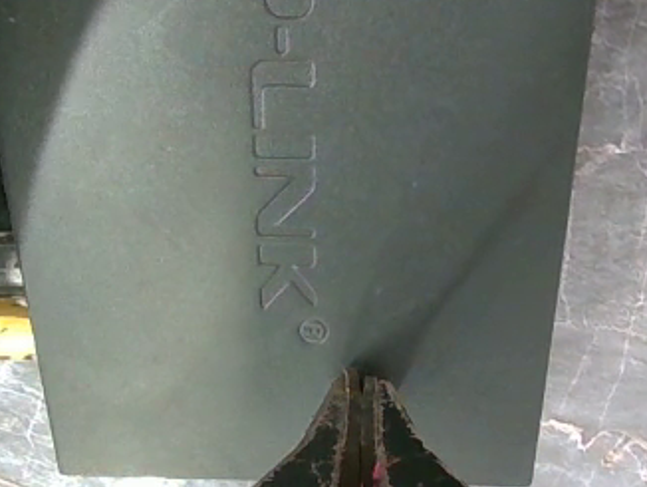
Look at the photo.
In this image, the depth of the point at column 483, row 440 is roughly 15.2cm.
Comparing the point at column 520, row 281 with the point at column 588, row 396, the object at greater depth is the point at column 588, row 396.
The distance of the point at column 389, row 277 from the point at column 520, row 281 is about 2.4cm.
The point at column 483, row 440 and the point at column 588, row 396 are 3.9cm apart.
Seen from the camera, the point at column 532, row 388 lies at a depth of 14.8cm.
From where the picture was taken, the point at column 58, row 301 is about 14.9cm away.
